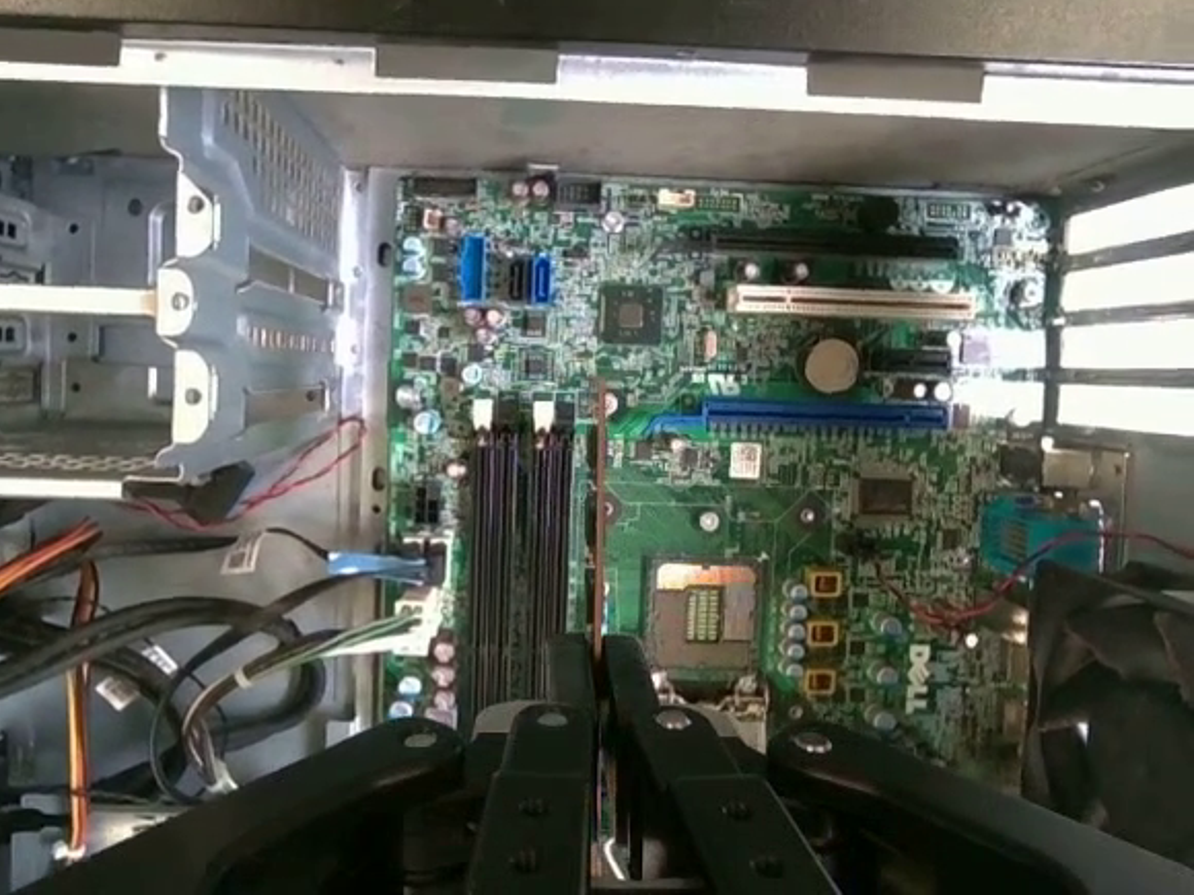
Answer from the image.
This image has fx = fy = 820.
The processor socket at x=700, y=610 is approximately 4.2 cm in width.
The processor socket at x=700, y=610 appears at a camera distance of 30.6 cm.
